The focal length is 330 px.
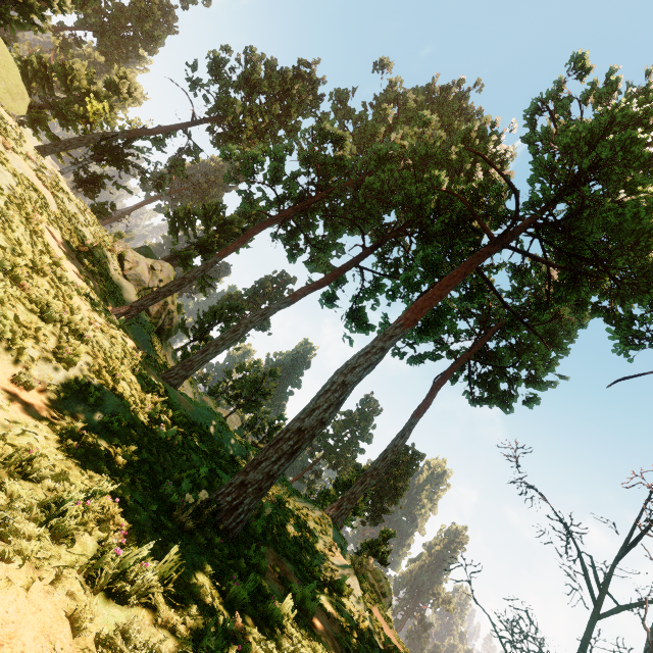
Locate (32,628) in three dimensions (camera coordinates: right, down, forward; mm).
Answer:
(-2534, 2595, 2811)

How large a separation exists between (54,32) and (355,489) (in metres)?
80.7

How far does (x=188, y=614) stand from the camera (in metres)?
4.22

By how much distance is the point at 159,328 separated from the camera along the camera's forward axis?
83.5ft

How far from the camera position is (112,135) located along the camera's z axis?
27.3 metres

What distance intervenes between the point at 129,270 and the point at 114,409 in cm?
1700

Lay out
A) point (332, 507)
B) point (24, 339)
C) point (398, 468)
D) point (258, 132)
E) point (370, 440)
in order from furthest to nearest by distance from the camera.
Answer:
point (370, 440) → point (398, 468) → point (258, 132) → point (332, 507) → point (24, 339)

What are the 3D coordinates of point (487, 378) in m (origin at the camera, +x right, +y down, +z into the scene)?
(13.21, 4.24, 26.84)

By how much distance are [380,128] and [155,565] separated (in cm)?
4031

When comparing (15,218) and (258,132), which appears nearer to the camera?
(15,218)

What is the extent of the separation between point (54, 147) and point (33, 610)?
33216 mm

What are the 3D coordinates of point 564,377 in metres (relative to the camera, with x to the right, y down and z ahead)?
(18.03, 3.82, 24.70)

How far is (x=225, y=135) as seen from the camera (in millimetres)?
31406

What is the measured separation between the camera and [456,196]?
15672 mm

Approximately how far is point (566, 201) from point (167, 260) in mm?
28737

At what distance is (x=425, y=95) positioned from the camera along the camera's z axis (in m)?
46.1

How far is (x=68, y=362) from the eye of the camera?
311 inches

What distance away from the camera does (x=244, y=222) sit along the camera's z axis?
30031mm

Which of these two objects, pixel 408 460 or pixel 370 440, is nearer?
pixel 408 460

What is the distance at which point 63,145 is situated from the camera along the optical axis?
2558 centimetres

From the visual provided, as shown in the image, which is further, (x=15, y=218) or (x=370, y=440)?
(x=370, y=440)

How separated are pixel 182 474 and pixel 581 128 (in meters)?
18.0

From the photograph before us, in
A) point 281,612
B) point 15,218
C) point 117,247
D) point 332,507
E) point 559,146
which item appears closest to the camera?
point 281,612
